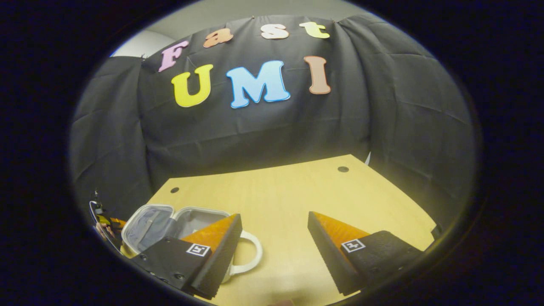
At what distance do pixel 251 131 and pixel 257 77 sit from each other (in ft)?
1.25

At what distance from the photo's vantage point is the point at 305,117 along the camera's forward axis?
764 mm

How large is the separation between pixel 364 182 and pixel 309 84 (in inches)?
26.57

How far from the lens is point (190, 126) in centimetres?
72.6

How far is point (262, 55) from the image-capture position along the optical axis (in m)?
0.61

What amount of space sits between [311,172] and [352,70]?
836mm

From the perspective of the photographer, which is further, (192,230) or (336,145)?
(336,145)

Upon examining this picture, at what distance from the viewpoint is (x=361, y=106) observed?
0.73 meters

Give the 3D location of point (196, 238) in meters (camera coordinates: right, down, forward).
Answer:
(-0.064, 0.077, 0.080)

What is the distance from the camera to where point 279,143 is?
0.81 m

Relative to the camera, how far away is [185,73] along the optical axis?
0.60 meters

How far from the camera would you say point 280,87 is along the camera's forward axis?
69.2 centimetres

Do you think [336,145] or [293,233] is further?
[336,145]

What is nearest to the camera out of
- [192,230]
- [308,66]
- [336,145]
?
[192,230]

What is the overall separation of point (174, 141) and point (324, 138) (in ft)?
3.30

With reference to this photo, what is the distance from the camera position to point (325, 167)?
0.64m

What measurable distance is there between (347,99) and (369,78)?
0.27 metres

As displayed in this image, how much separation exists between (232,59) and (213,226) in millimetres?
933

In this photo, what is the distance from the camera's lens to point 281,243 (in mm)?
280

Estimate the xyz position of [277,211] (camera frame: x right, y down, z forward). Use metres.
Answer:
(0.015, 0.198, 0.402)

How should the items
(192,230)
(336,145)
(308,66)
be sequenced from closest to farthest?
(192,230), (308,66), (336,145)

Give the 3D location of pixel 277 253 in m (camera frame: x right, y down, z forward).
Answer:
(0.010, 0.266, 0.252)

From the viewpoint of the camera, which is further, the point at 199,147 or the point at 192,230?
the point at 199,147
